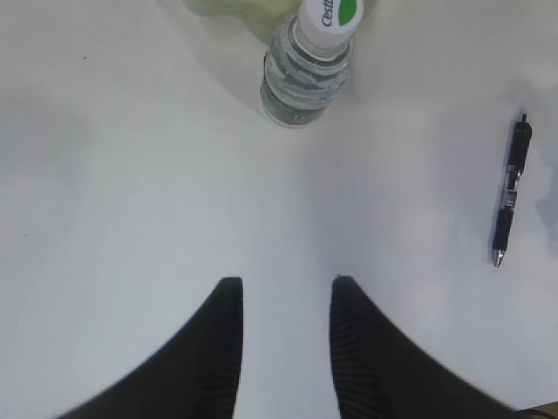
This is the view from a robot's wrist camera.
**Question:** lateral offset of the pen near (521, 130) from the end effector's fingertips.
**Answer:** It comes to 22.5cm right.

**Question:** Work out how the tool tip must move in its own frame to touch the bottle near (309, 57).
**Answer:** You'd move 1.4cm right, 6.1cm up and 16.8cm forward.

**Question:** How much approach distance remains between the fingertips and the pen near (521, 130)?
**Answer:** Looks like 30.7cm.

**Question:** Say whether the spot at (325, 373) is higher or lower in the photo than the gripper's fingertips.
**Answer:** The spot at (325, 373) is lower in the photo.

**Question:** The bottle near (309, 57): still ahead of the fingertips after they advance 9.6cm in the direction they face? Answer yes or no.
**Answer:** Yes.

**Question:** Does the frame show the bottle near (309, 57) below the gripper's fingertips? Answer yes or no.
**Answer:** No.

